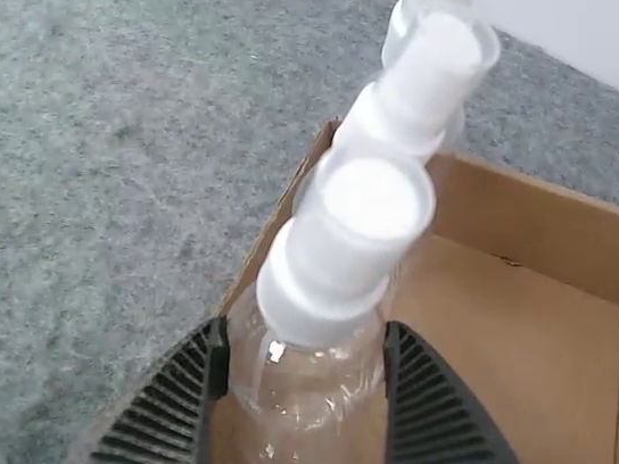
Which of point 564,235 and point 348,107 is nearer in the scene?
point 564,235

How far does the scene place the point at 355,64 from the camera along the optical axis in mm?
331

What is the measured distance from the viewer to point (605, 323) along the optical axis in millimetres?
231

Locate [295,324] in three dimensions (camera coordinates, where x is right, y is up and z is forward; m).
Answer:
(-0.003, -0.018, 0.100)

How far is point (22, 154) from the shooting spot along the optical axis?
271mm

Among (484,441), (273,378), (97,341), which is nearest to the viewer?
(484,441)

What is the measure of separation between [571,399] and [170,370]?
17.8 cm

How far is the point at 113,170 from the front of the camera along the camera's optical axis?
268 mm

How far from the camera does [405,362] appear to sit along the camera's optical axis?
4.46 inches

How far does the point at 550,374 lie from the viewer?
0.217 meters

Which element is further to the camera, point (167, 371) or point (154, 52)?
point (154, 52)

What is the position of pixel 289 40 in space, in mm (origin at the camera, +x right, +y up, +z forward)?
(-13, 127, 340)

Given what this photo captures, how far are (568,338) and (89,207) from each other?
23.2 centimetres

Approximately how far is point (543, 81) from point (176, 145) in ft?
0.781

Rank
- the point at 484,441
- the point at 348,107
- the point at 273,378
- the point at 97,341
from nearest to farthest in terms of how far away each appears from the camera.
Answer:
the point at 484,441, the point at 273,378, the point at 97,341, the point at 348,107

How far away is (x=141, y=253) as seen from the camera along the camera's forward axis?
0.790ft

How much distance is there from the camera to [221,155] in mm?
279

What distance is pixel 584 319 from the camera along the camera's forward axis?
23.2cm

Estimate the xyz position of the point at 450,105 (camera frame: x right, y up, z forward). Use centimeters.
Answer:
(2.9, 2.7, 10.6)

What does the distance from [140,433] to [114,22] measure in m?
0.319

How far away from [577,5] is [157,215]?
29.0 centimetres

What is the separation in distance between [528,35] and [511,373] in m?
0.252

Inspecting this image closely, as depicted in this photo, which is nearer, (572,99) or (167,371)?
(167,371)
